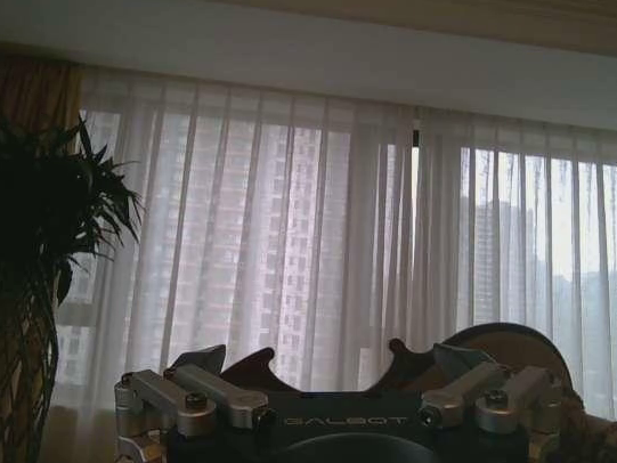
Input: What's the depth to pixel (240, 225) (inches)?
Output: 100.8 in.
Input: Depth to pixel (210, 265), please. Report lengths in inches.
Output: 98.4 in.
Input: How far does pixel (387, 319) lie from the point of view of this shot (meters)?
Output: 2.560 m.
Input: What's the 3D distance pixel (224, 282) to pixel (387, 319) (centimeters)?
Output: 94.8 cm.
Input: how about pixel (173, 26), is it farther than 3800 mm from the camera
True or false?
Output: False.
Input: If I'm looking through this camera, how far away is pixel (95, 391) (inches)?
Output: 92.0 in.
